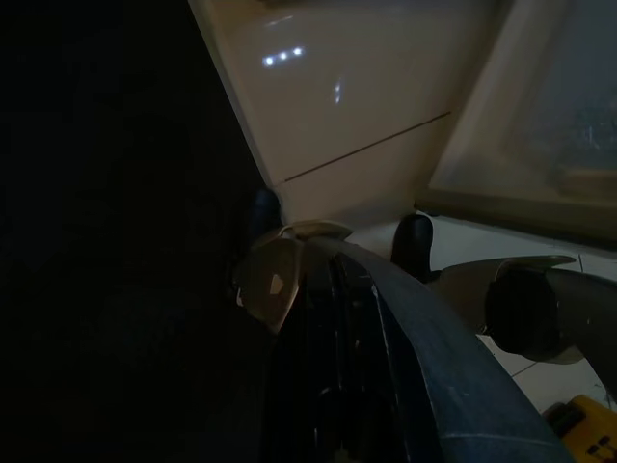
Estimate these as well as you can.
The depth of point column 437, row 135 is 685 millimetres.
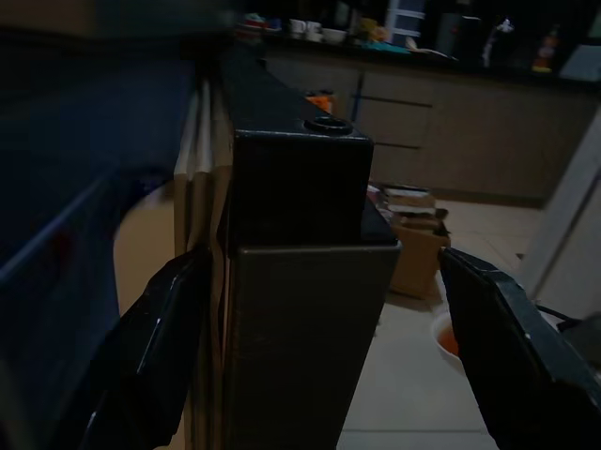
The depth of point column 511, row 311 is 75 millimetres.
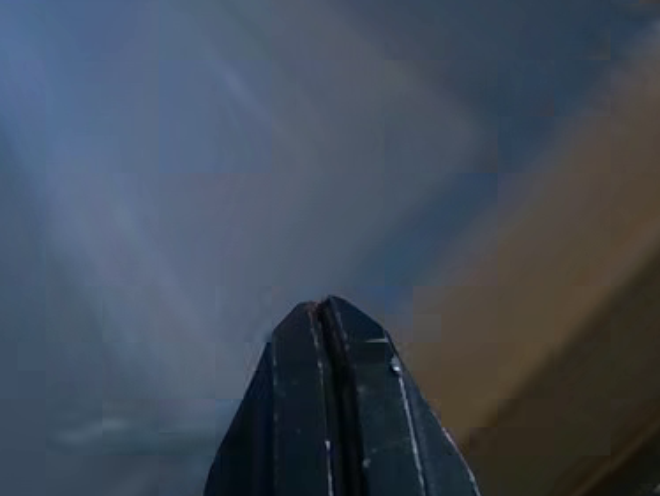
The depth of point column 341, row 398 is 81 millimetres.
